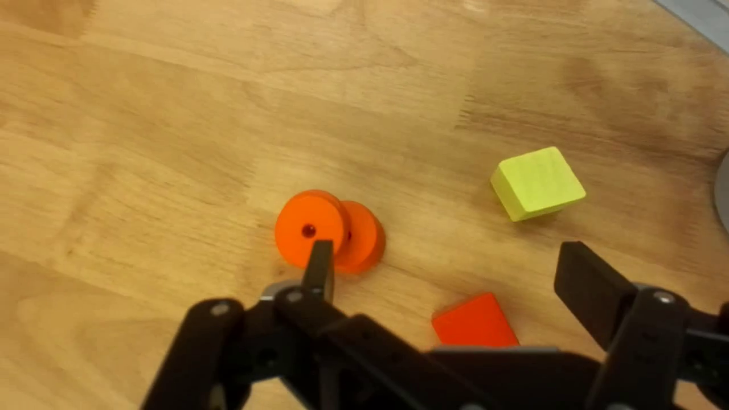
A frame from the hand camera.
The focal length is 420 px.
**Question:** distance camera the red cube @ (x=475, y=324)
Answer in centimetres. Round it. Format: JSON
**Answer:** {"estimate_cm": 20}

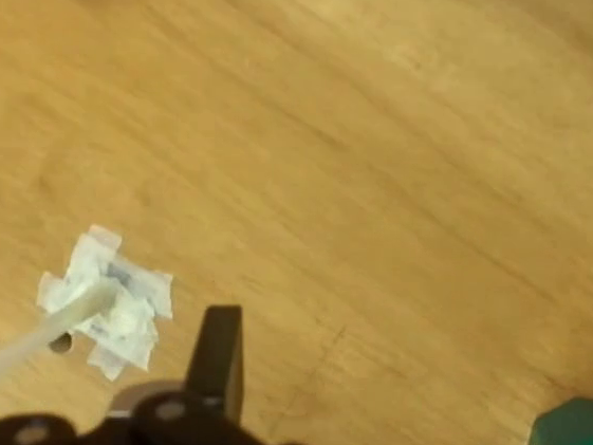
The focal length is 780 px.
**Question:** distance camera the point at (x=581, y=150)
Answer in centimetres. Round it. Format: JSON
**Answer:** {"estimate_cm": 23}

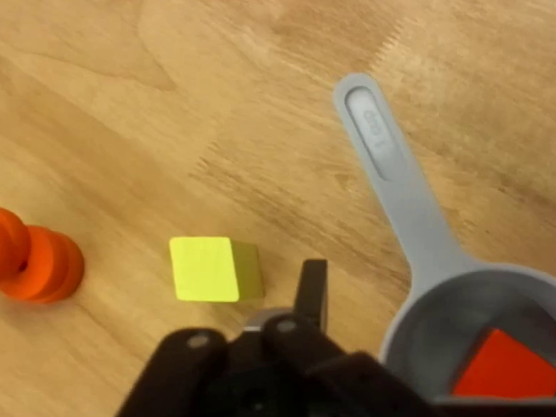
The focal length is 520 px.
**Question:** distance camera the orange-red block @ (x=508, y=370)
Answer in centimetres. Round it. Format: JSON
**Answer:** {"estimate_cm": 19}

